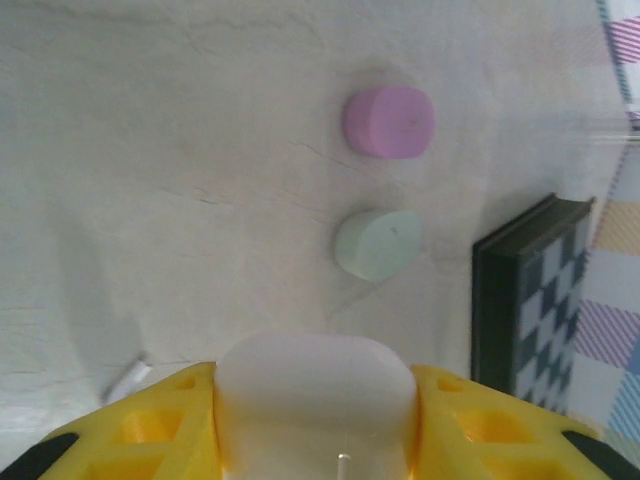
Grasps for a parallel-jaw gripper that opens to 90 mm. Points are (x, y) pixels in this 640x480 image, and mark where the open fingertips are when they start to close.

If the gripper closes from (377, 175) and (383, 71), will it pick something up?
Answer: Yes

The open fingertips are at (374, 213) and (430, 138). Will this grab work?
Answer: No

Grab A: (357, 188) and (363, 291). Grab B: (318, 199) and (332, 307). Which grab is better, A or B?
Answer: A

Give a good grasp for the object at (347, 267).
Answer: [[369, 189], [369, 285]]

